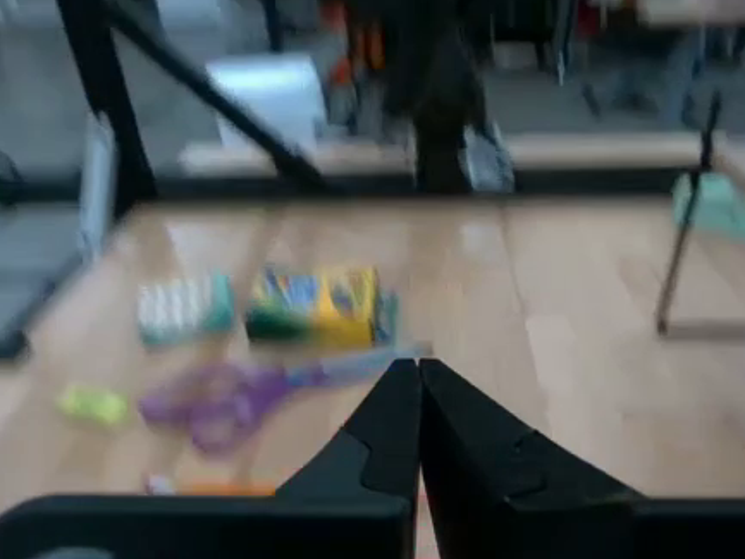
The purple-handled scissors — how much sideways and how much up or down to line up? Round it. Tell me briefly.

About 0.11 meters left and 0.16 meters down.

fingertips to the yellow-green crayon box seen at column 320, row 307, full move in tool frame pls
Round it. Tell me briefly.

Go 0.04 meters left, 0.11 meters down and 0.30 meters forward.

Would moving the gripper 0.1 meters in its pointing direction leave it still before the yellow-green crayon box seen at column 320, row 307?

yes

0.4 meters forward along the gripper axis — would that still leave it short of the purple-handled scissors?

no

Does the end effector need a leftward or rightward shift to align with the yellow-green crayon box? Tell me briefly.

Confirmed: left.

